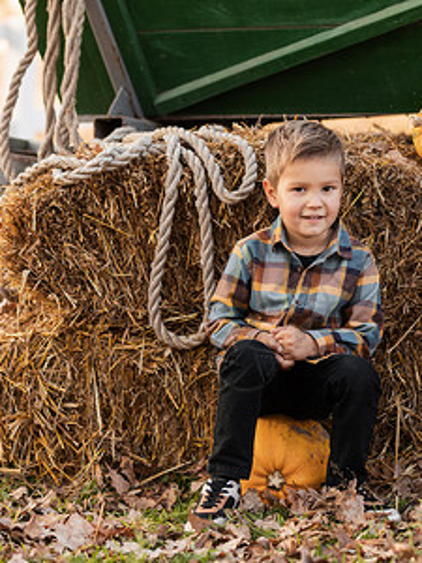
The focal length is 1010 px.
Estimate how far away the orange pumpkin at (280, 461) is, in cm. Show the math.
Opposite edges: (253, 456), (329, 456)
Real size ≈ 27.0 cm
Apparent size = 329 − 253 = 76 px
Distance = focal length × real size ÷ apparent size = 1010 × 27.0 ÷ 76 = 358.8 cm
